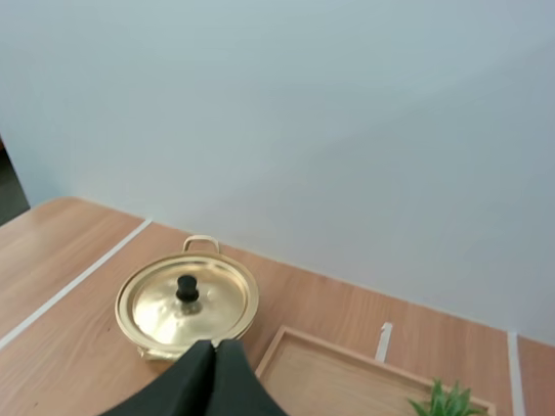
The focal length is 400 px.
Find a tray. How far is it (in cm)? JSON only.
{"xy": [342, 400], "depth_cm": 43.3}
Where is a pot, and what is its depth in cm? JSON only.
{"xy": [186, 298], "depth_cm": 44.3}
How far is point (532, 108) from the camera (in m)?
0.392
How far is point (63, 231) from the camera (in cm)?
64.2
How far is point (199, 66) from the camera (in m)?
0.525
